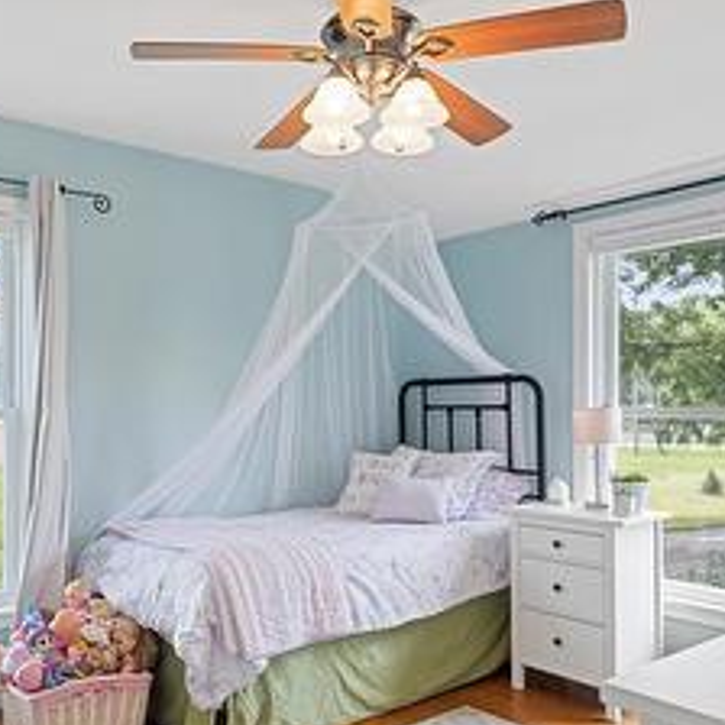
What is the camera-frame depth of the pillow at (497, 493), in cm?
406.4
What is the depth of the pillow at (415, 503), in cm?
375.2
